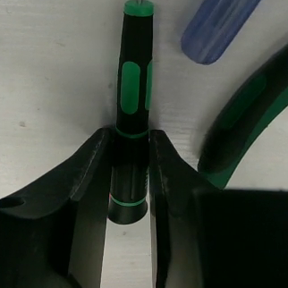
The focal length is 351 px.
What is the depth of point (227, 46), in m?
0.13
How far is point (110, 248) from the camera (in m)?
0.19
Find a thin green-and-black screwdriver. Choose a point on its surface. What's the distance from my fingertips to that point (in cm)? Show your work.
Where the fingertips would meet: pixel (128, 137), depth ≈ 14.9 cm
Thin green-and-black screwdriver: pixel (134, 77), depth ≈ 12.4 cm
Ahead = object depth − fingertip depth = 12.4 − 14.9 = -2.5 cm
Right of the fingertips ≈ 0.3 cm
Down from the fingertips ≈ -2.4 cm
Total distance = √(ahead² + right² + down²) = √((-2.5)² + 0.3² + (-2.4)²) = 3.5 cm
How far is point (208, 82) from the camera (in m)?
0.14
